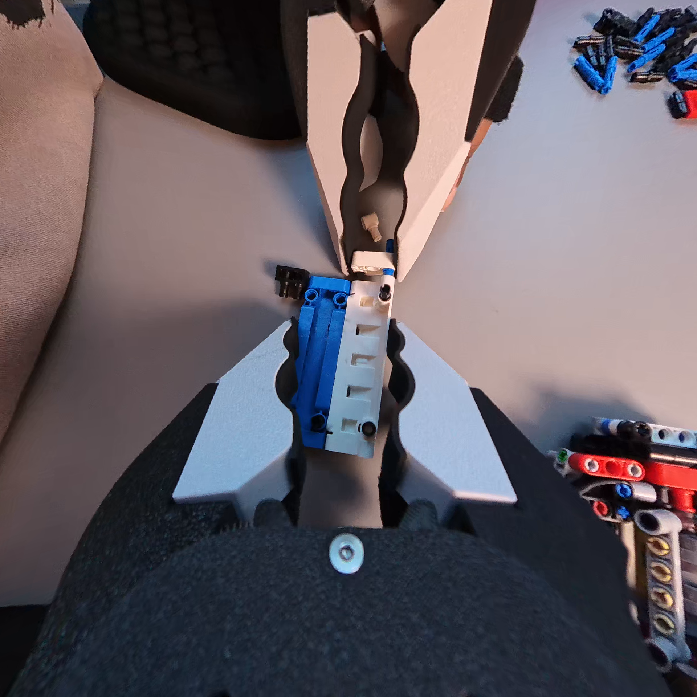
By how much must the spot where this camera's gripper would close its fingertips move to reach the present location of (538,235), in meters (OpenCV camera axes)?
(0.108, -0.050, 0.014)

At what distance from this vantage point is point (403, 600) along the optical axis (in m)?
0.044

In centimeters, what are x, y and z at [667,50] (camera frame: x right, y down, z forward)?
(19.9, -18.5, 18.2)

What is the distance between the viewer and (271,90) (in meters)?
0.174

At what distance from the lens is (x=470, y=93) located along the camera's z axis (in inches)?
4.16

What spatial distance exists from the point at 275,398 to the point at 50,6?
0.824 ft

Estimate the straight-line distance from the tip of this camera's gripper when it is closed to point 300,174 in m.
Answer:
0.103

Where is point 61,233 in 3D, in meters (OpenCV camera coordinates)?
(-0.160, -0.064, 0.163)

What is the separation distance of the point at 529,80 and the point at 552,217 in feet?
0.325

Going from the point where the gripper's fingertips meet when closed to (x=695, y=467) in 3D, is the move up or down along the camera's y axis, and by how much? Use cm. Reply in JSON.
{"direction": "down", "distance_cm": 6.0}

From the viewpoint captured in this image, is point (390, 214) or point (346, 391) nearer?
point (346, 391)

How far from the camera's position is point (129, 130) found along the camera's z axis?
0.637 ft

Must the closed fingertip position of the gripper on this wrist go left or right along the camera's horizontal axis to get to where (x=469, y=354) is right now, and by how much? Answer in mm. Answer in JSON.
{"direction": "right", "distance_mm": 64}

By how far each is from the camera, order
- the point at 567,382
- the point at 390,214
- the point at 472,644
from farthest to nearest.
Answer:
the point at 390,214, the point at 567,382, the point at 472,644

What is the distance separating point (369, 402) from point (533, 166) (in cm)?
17.2

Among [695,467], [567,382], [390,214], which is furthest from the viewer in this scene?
[390,214]

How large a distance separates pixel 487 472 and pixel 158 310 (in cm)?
18.1

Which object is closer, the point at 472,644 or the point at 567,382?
the point at 472,644

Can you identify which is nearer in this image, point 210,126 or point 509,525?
point 509,525

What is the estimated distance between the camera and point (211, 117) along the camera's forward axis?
18.7 centimetres

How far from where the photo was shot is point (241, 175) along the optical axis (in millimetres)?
184

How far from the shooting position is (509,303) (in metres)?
0.160

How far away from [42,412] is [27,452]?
2.1 cm

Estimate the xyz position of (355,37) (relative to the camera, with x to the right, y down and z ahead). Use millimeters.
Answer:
(3, -119, 112)

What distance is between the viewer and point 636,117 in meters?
0.178

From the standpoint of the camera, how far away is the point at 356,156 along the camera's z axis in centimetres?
13.9

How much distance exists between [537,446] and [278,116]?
23.4 centimetres
